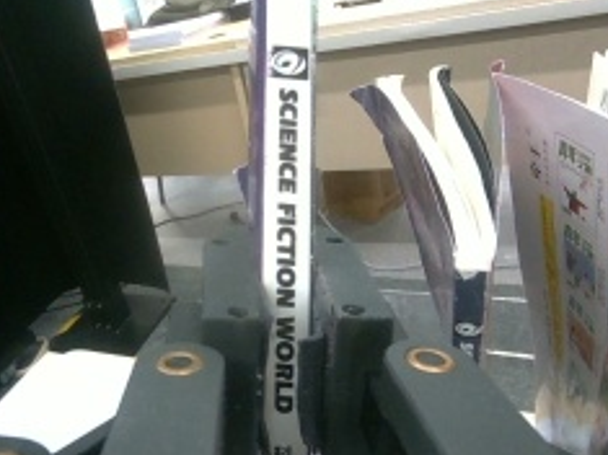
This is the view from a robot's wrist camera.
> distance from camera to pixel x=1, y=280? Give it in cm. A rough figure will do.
Around 142cm.
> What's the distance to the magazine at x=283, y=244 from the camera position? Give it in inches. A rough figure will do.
I'd estimate 3in.
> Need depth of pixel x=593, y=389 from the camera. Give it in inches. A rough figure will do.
Roughly 10in.
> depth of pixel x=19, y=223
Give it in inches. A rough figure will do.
The camera is 58in from pixel x=19, y=223.
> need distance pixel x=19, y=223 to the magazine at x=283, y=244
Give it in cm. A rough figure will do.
Just about 158cm.
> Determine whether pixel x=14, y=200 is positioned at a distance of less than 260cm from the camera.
Yes.
